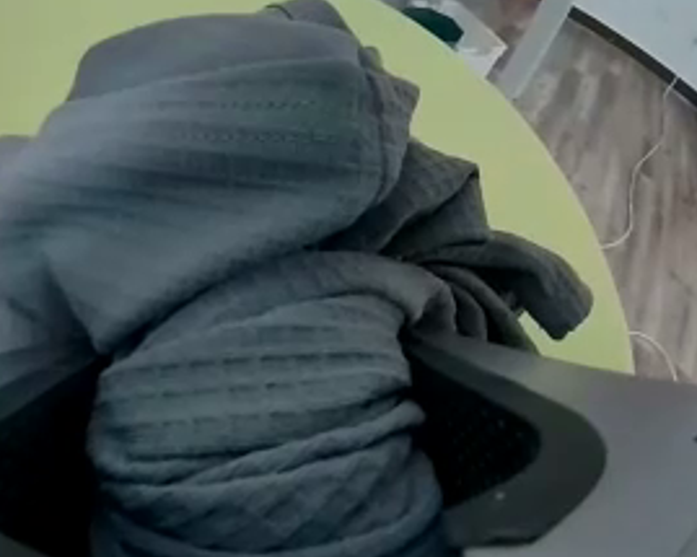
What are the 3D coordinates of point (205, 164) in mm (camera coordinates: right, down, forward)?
(-31, -24, 80)

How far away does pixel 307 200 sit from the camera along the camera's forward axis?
0.288 feet

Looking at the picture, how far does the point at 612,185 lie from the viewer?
1.32m

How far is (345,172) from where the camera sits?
8.9 centimetres

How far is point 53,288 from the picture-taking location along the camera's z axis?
82 mm

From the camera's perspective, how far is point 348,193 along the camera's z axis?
0.09 m

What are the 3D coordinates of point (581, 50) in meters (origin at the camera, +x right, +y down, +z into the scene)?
(1.290, -1.069, 1.740)

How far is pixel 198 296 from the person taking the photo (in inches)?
3.32

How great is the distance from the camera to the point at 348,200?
91 millimetres

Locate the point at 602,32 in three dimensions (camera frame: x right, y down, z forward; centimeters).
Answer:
(159.2, -128.7, 189.1)

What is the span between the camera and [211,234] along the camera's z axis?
0.08 metres

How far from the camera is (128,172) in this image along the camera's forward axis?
0.253ft

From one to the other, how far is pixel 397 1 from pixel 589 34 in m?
1.44
